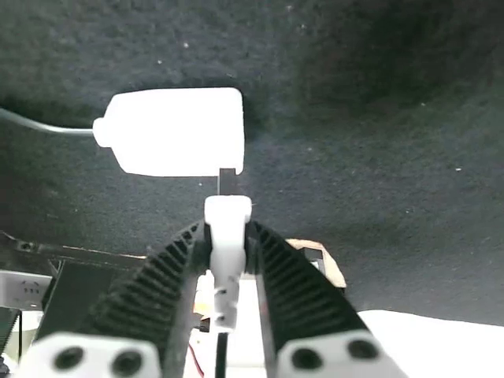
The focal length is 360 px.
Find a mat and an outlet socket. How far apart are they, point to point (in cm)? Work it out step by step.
Mat: at (378, 118), depth ~ 14.0 cm
Outlet socket: at (177, 131), depth ~ 12.6 cm
Gap across the image ~ 7.6 cm
Depth gap = 14.0 - 12.6 = 1.4 cm
Straight-line distance = sqrt(gap across the image**2 + depth gap**2) = sqrt(7.6**2 + 1.4**2) = 7.7 cm
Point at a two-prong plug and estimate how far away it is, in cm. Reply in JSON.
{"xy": [227, 216], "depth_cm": 12.1}
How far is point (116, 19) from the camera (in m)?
0.113
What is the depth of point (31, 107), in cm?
14.1
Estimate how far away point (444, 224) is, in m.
0.197
